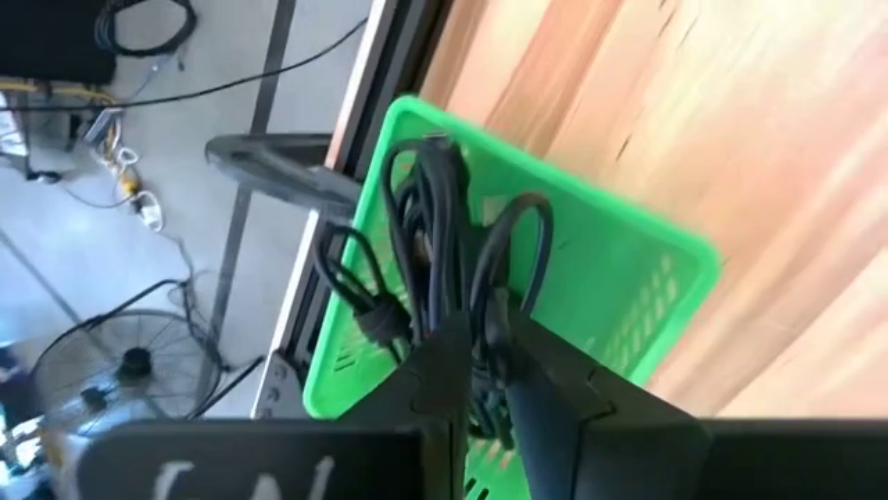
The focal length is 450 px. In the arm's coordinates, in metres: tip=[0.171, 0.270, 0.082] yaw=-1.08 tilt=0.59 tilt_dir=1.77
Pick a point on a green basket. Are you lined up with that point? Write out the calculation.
Green basket: at (633, 268)
Spot straight below the gripper: (591, 265)
Gap right in the picture ≈ 0.016 m
Gap up in the picture ≈ 0.000 m
Picture right, in the arm's axes = (cos(yaw), sin(yaw)) = (cos(-1.08), sin(-1.08)) = (0.471, -0.882)
Picture up, in the arm's axes = (-sin(yaw), cos(yaw)) = (0.882, 0.471)
Move = gap right * picture right + gap up * picture up = 0.016 * (0.471, -0.882) + 0.000 * (0.882, 0.471) = (0.008, -0.014) m
Target = tip + move = (0.171, 0.270) + (0.008, -0.014) = (0.179, 0.256) m
Length of the move = sqrt(0.008^2 + (-0.014)^2) = 0.016 m
Lined up (within 0.02 m)? 0.016 < 0.02, so yes
